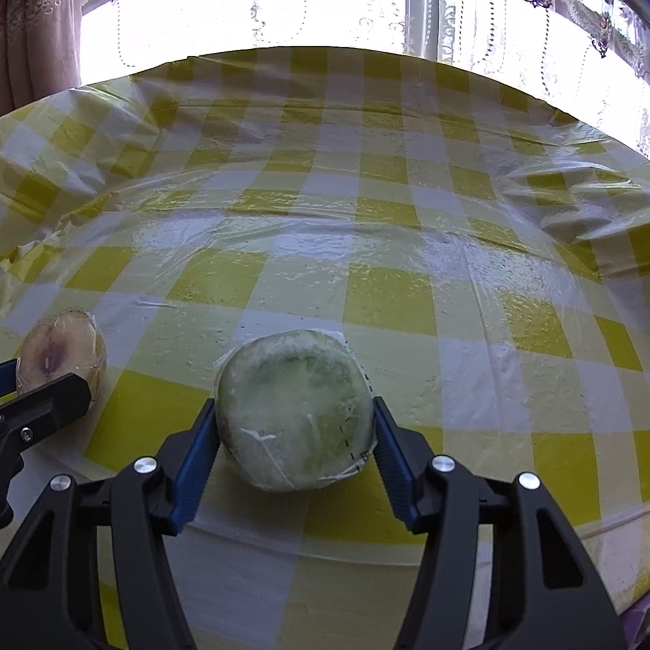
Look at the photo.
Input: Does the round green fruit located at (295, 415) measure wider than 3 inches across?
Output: no
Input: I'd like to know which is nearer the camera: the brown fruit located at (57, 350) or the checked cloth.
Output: The brown fruit sits closer.
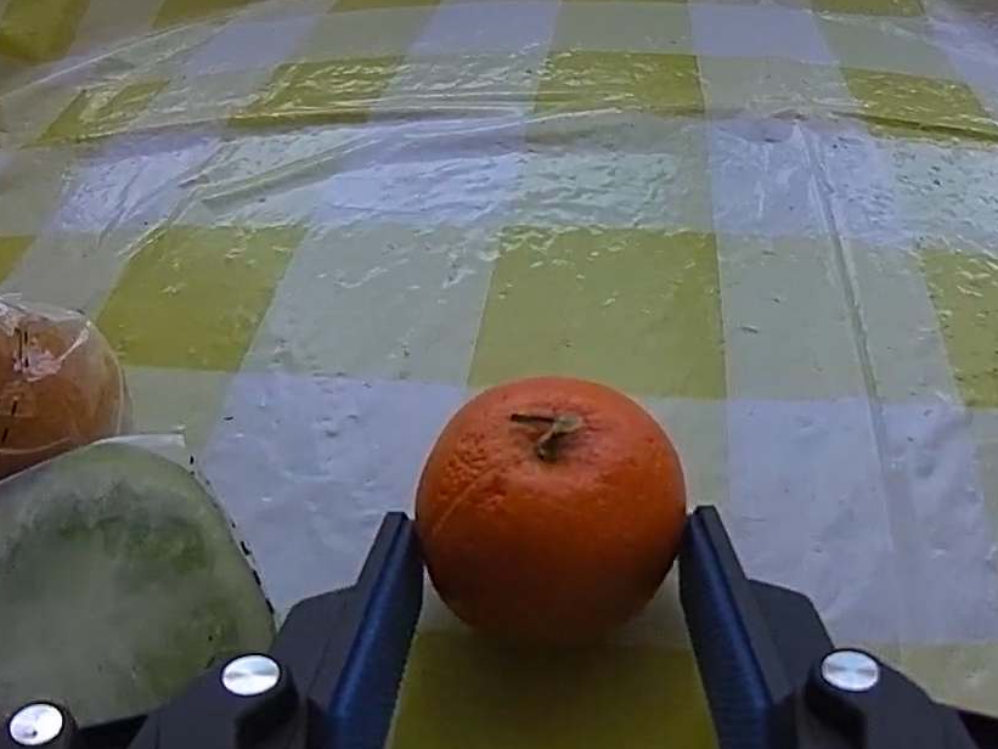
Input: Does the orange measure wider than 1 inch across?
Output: yes
